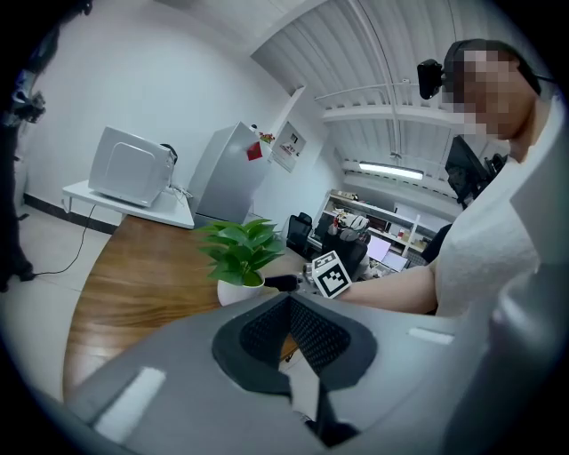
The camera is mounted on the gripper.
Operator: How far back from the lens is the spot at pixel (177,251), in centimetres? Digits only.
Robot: 33.7
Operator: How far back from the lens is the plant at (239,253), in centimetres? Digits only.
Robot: 23.0
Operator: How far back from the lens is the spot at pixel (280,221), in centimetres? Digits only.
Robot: 218.1
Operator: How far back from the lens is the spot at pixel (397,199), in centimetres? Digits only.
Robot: 263.5
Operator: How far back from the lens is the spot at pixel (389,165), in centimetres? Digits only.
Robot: 183.6
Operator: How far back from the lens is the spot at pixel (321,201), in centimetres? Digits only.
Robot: 294.5
